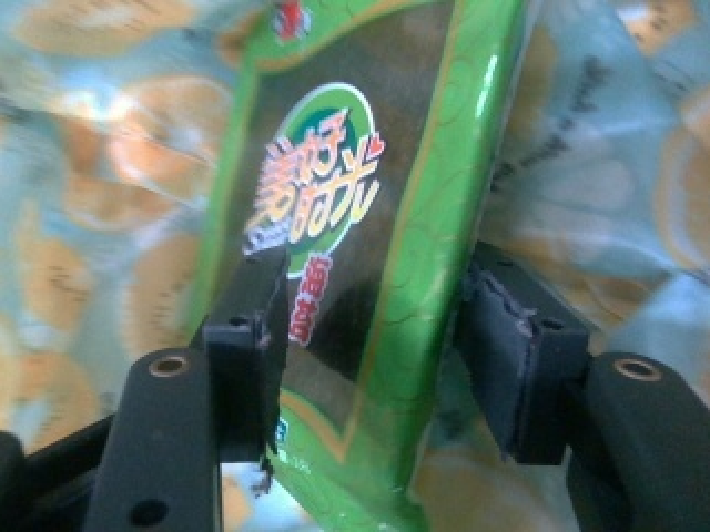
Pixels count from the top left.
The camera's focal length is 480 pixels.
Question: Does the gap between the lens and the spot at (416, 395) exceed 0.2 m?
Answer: No.

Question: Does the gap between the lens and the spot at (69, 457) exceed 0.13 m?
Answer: No.

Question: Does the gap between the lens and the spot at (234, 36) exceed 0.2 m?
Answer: No.

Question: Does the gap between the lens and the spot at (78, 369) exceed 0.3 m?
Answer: No.

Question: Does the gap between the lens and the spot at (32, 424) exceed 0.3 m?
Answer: No.

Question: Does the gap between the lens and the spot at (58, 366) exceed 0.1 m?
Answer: Yes.

